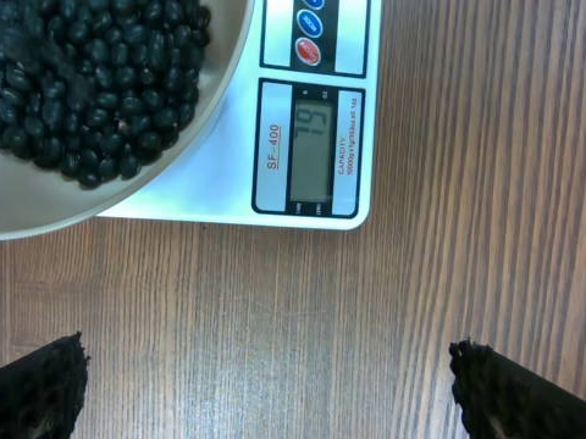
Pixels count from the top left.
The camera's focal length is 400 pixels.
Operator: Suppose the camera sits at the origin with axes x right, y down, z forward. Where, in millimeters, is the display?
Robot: (15, -15, 203)
